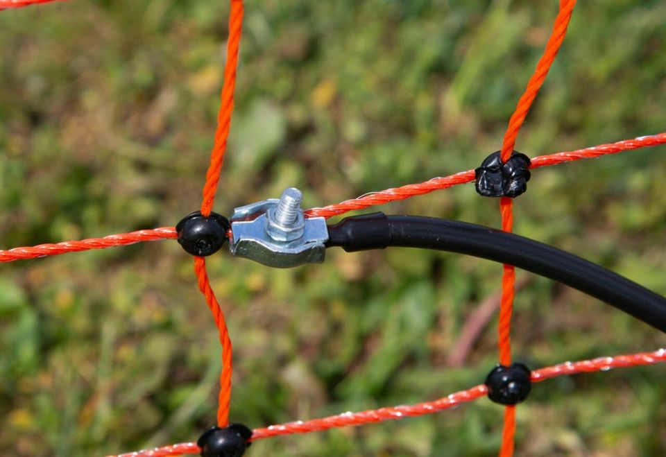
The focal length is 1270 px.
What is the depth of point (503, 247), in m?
0.244
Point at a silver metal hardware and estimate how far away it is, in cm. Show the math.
Pixel: (278, 232)
Endpoints: (231, 227), (327, 238)
Span in pixels = sqrt((327 - 231)^2 + (238 - 227)^2) = 97 px
Real span ≈ 1.8 cm
Depth = focal length * real span / span in pixels = 1270 * 1.8 / 97 = 23.6 cm
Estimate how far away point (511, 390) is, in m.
0.272
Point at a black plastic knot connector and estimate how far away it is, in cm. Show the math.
Pixel: (503, 175)
Endpoints: (475, 184), (528, 168)
Span in pixels = sqrt((528 - 475)^2 + (184 - 168)^2) = 55 px
Real span ≈ 1.1 cm
Depth = focal length * real span / span in pixels = 1270 * 1.1 / 55 = 25.4 cm
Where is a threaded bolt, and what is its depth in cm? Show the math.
Pixel: (286, 217)
Endpoints: (279, 240), (294, 187)
Span in pixels = sqrt((294 - 279)^2 + (240 - 187)^2) = 55 px
Real span ≈ 1.0 cm
Depth = focal length * real span / span in pixels = 1270 * 1.0 / 55 = 23.1 cm
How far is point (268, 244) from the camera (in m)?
0.236
